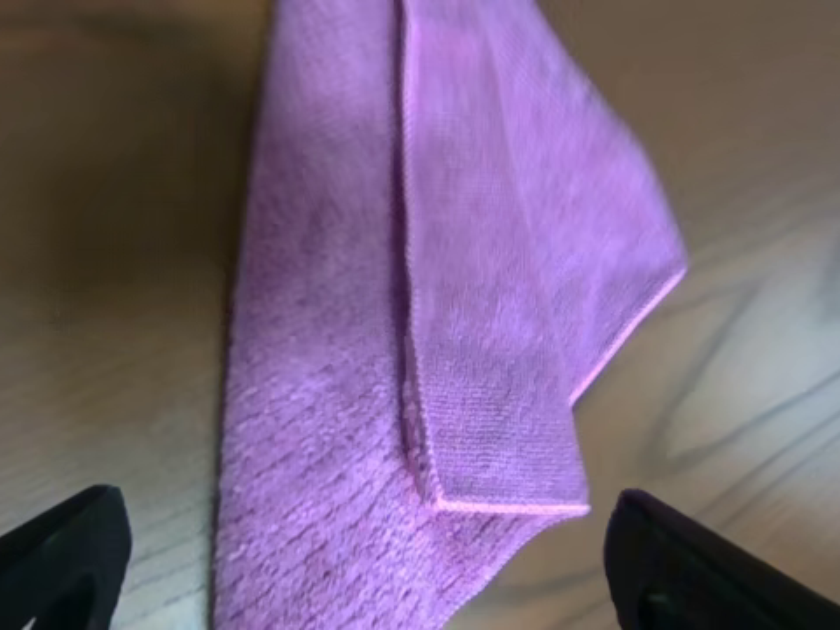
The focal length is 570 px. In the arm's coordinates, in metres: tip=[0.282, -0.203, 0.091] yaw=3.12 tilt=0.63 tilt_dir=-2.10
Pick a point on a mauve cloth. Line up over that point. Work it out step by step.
Mauve cloth: pixel (466, 254)
Where the gripper would land: (260, 442)
Gap right in the image: about 0.071 m
Gap up in the image: about 0.067 m
Image right, in the arm's axes = (cos(yaw), sin(yaw)) = (cos(3.12), sin(3.12)) = (-1.000, 0.022)
Image up, in the arm's axes = (-sin(yaw), cos(yaw)) = (-0.022, -1.000)
Move = gap right * image right + gap up * image up = 0.071 * (-1.000, 0.022) + 0.067 * (-0.022, -1.000) = (-0.072, -0.065) m
New position = tip + move = (0.282, -0.203) + (-0.072, -0.065) = (0.210, -0.268) m
Length of the move = sqrt((-0.072)^2 + (-0.065)^2) = 0.097 m
Lined up already (within 0.02 m)? 0.097 >= 0.02, so no
